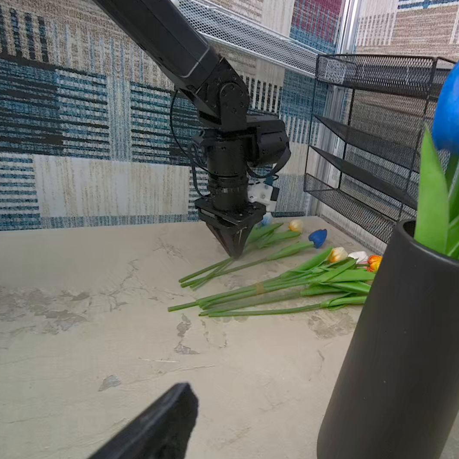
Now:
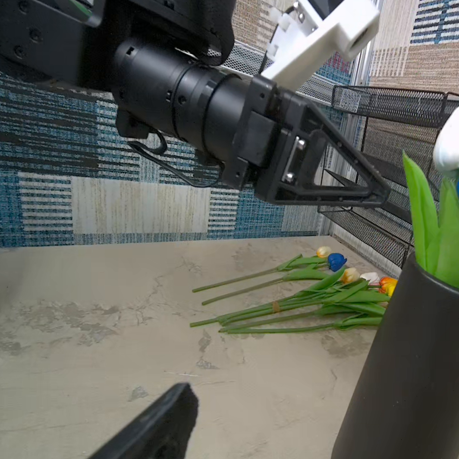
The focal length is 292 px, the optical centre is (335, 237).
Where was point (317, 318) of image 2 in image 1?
[304, 299]
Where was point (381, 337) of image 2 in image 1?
[366, 312]
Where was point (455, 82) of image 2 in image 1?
[445, 50]
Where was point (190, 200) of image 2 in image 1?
[168, 179]
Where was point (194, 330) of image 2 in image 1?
[172, 314]
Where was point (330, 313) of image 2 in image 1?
[317, 294]
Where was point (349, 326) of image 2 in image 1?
[336, 306]
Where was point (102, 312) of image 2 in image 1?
[71, 298]
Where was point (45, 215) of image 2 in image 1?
[6, 198]
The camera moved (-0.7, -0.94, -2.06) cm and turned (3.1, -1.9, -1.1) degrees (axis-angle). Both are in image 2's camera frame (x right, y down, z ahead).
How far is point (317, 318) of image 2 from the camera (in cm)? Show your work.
Same point in image 1: (304, 299)
Lens distortion: small, but non-square pixels can throw off triangulation
Depth by eye ~ 48.9 cm
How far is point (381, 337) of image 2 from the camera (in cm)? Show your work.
Same point in image 1: (366, 312)
Lens distortion: small, but non-square pixels can throw off triangulation
Depth by eye ~ 21.8 cm
